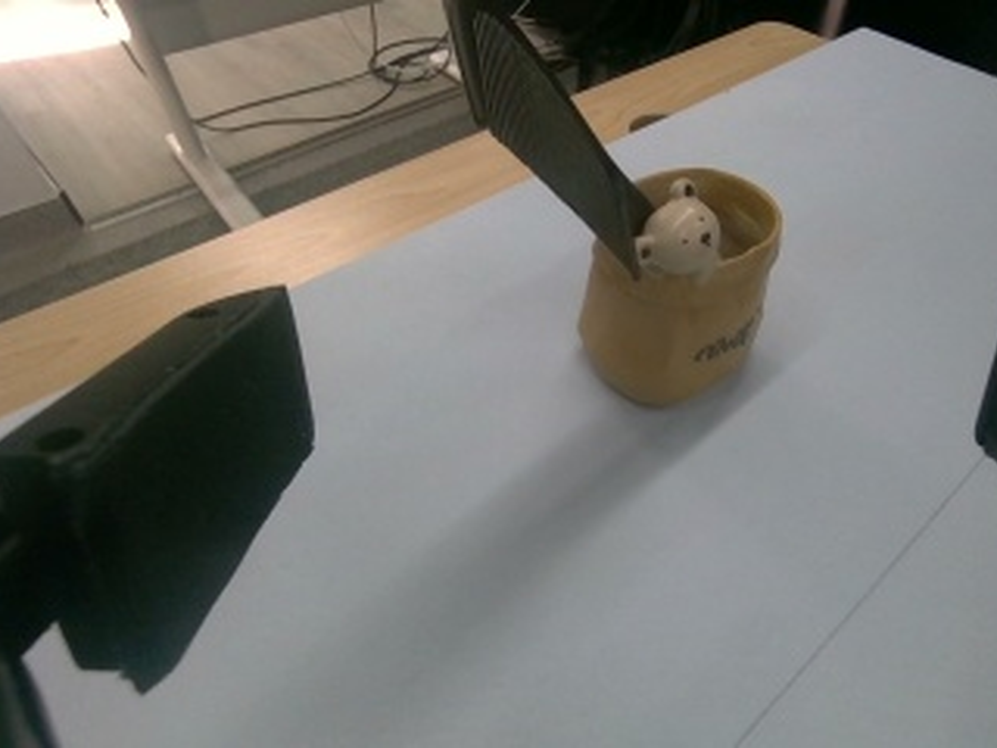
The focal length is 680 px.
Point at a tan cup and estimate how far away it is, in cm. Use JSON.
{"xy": [668, 325], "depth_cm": 27.2}
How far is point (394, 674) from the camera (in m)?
0.227
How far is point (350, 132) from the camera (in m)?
1.676
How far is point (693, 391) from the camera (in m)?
0.301
